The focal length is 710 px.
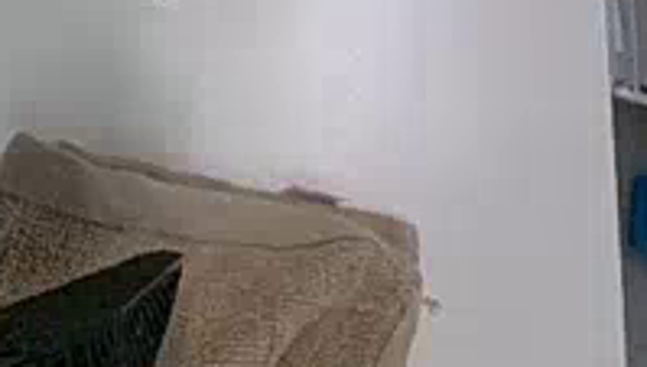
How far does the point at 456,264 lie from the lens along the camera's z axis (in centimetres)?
31.8

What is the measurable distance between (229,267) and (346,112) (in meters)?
0.085

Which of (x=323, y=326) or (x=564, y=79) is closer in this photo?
(x=323, y=326)

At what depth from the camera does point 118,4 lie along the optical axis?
0.801 feet

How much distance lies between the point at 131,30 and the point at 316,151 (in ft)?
0.267

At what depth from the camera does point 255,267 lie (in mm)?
245

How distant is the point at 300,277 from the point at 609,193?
0.221 metres

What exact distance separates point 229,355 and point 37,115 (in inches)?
3.72

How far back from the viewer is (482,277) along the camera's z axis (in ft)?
1.068

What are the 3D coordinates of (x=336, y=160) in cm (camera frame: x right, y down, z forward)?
(0.6, -0.9, 28.7)

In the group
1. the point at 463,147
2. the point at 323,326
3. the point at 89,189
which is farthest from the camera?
the point at 463,147

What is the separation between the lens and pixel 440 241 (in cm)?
31.4

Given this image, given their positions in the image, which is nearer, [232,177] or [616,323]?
[232,177]

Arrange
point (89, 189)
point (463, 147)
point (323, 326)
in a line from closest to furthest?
point (89, 189), point (323, 326), point (463, 147)

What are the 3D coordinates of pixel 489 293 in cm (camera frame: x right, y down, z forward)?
(7.8, 5.2, 32.7)

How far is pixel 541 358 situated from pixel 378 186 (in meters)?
0.127

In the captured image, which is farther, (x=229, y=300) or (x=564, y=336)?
(x=564, y=336)

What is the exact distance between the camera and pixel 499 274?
0.332 meters

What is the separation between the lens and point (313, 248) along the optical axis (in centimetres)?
25.4

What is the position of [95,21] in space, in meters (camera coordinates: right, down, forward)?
(-0.073, -0.053, 0.240)

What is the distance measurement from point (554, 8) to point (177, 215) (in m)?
0.250

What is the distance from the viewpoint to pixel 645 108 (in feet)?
6.254

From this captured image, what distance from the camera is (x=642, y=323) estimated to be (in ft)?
5.824
